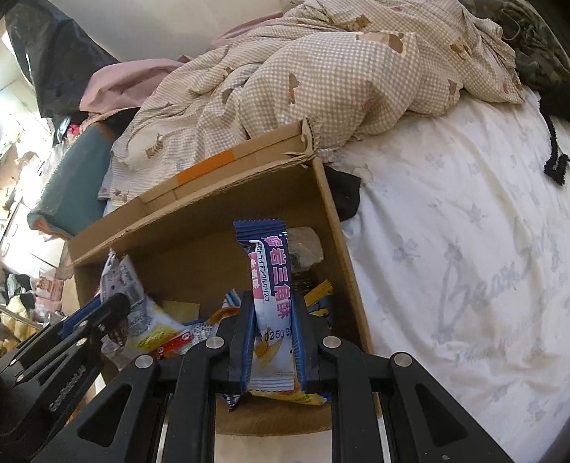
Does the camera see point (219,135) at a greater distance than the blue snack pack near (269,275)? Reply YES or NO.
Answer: YES.
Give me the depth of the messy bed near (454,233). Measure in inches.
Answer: 8.3 inches.
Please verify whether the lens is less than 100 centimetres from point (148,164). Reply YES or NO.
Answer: YES.
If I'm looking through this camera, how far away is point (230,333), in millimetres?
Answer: 81 millimetres.
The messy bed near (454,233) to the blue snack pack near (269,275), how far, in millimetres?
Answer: 224 millimetres.
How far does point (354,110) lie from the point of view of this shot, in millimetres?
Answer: 274 millimetres.
